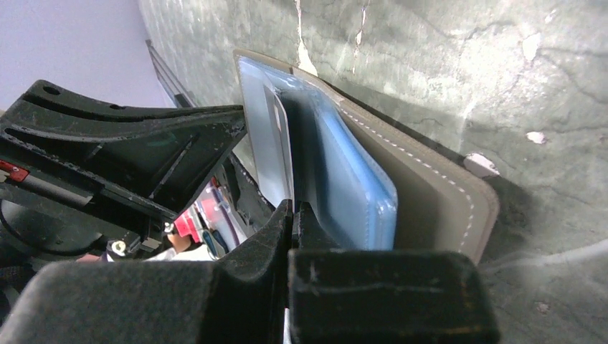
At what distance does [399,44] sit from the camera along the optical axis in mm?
84

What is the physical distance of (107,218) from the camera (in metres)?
0.175

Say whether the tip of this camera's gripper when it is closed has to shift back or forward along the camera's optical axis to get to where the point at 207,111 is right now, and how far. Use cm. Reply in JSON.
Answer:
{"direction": "forward", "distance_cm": 4.6}

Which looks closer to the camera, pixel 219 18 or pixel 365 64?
pixel 365 64

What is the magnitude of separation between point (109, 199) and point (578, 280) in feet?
0.702

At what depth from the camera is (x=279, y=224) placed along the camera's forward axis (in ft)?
0.357

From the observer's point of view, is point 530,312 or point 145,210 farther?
point 145,210

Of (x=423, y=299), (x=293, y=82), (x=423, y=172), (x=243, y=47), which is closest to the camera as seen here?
(x=423, y=299)

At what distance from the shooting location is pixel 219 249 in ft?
2.327

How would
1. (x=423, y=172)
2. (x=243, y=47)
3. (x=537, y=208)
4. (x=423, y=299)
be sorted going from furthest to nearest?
(x=243, y=47)
(x=423, y=172)
(x=537, y=208)
(x=423, y=299)

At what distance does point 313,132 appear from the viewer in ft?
0.436

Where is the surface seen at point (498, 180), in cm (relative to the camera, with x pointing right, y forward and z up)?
(4.5, 7.4, -0.2)

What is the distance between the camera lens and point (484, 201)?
7.5 centimetres

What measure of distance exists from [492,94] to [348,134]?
5.1 cm

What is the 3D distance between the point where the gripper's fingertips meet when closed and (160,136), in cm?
9.8

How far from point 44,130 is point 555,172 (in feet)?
0.656

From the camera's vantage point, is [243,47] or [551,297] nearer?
[551,297]

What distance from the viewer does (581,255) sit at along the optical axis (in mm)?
64

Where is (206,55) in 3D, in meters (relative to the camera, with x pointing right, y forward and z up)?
(-0.086, 0.258, 0.096)

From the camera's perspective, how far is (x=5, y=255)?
0.177m

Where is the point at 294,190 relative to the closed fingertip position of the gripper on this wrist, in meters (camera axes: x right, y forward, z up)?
(-0.002, 0.009, 0.008)

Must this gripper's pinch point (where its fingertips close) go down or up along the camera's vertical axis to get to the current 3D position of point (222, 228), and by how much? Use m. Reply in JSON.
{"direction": "down", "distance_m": 0.101}

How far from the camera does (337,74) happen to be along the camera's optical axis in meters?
0.113

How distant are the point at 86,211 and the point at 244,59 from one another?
12.1 cm

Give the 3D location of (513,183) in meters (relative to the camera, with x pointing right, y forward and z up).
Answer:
(0.047, 0.071, -0.003)

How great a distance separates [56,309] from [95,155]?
0.171m
